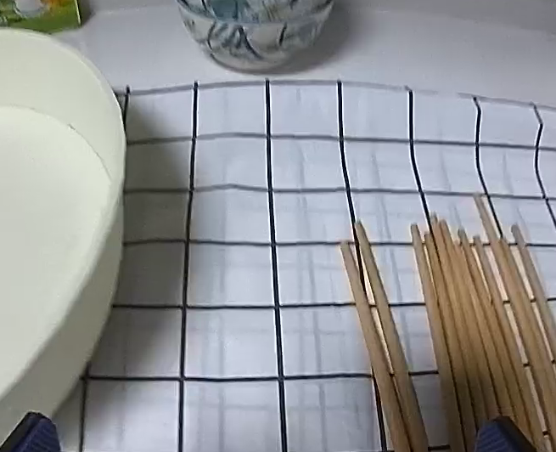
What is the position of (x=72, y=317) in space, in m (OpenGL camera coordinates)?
(-0.074, -0.032, -0.176)

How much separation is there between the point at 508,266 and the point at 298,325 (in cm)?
13.1

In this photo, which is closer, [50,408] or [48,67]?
[50,408]

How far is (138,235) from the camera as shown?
0.933 ft

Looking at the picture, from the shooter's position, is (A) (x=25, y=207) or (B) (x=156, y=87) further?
(B) (x=156, y=87)

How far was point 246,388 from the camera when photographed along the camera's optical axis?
0.776ft

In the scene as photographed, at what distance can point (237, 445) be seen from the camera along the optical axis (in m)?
0.220

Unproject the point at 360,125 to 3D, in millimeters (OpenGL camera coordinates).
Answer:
(54, 66, -333)

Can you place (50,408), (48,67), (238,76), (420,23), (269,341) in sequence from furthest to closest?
(420,23), (238,76), (48,67), (269,341), (50,408)

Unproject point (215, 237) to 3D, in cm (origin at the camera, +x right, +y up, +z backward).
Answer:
(-3.5, -0.6, -28.7)

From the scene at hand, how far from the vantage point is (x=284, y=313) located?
0.262 metres

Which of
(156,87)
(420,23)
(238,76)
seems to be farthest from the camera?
(420,23)

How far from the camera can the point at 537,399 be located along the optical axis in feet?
0.783

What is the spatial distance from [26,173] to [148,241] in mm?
87

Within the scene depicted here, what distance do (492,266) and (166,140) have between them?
21.5 cm

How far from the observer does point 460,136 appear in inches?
13.11

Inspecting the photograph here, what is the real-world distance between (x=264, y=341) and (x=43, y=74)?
206 mm

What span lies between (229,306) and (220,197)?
7.1 centimetres

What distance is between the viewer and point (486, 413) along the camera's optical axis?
230 mm

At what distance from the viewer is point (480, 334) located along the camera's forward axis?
0.258m

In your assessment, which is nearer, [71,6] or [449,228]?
[449,228]

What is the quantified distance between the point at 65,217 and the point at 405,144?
8.47 inches

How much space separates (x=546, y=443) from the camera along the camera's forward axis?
223 mm
